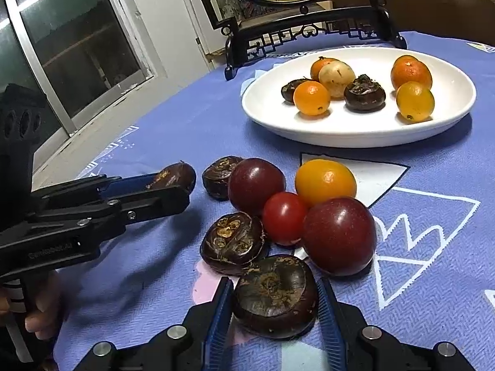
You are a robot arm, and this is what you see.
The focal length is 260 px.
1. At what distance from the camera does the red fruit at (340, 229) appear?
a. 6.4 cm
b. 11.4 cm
b.
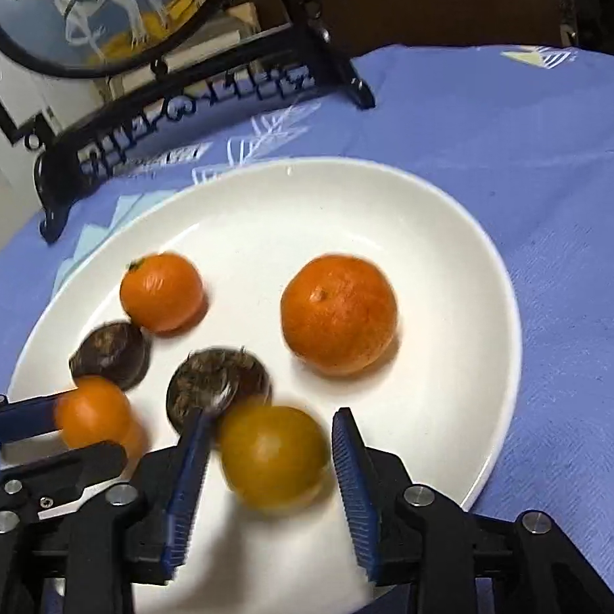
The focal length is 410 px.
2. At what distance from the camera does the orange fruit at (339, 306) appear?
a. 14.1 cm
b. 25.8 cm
a.
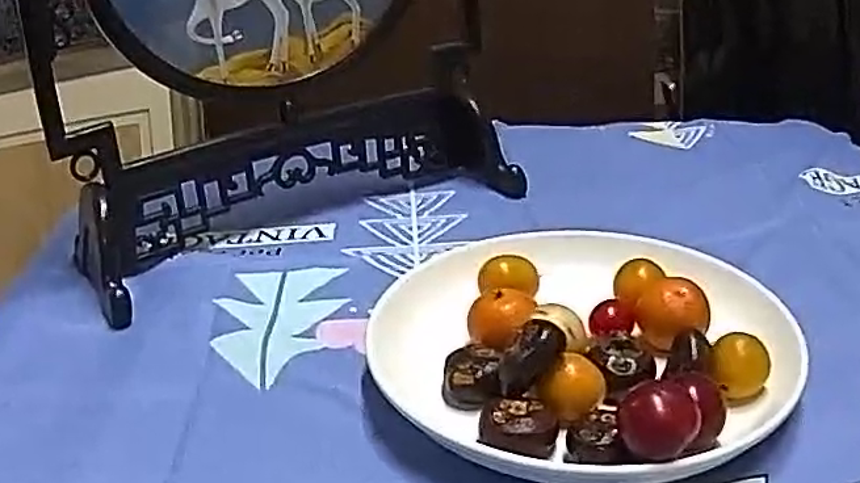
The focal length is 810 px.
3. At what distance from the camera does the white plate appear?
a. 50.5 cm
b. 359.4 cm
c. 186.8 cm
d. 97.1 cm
a.
